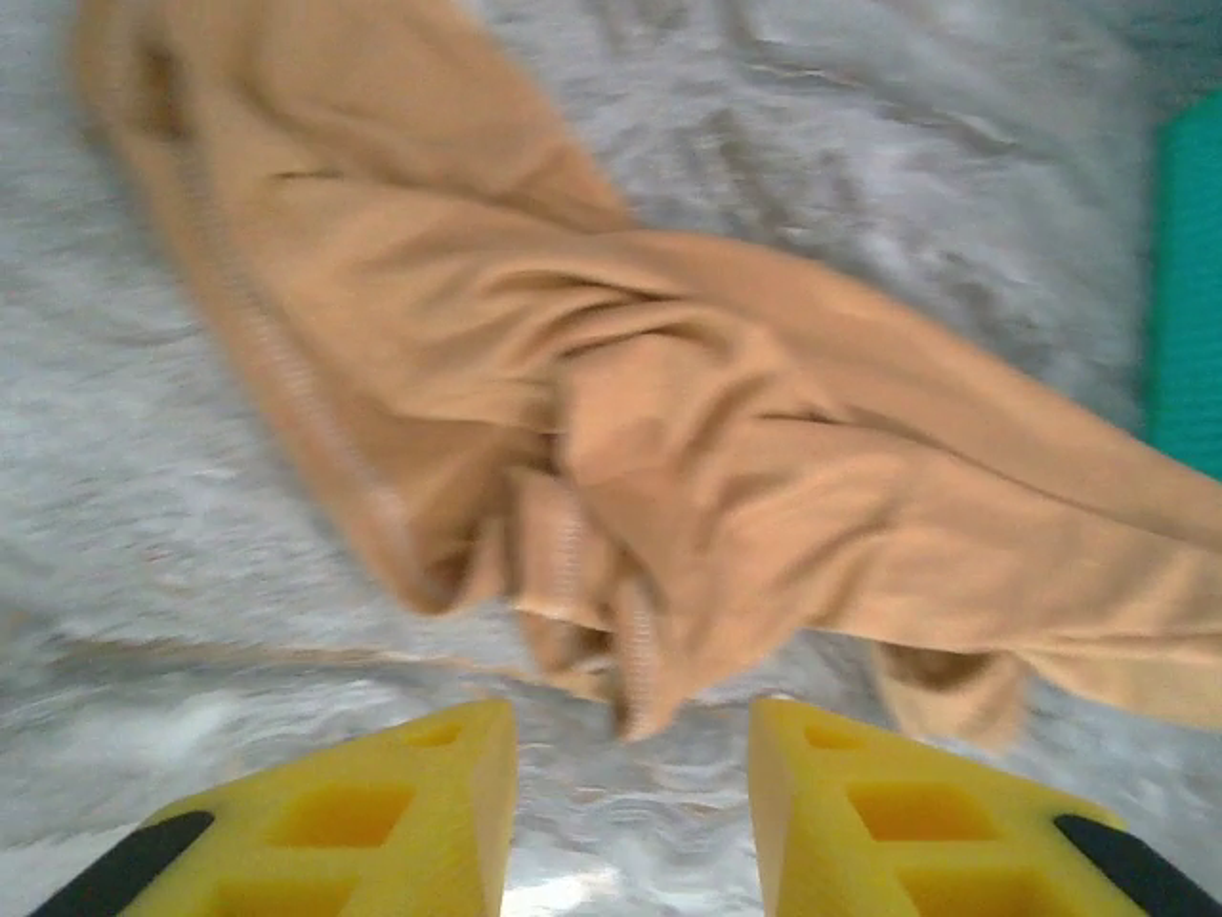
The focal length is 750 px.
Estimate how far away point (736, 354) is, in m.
0.24
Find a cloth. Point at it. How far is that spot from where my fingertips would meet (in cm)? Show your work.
Where the fingertips would meet: pixel (630, 741), depth: about 9.3 cm
Cloth: pixel (694, 447), depth: about 25.8 cm
Ahead = object depth - fingertip depth = 25.8 - 9.3 = 16.5 cm
Right of the fingertips: about 2.4 cm
Down from the fingertips: about -3.9 cm
Total distance = sqrt(ahead^2 + right^2 + down^2) = sqrt(16.5^2 + 2.4^2 + (-3.9)^2) = 17.1 cm
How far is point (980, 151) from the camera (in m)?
0.40
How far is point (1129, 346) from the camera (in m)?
0.49
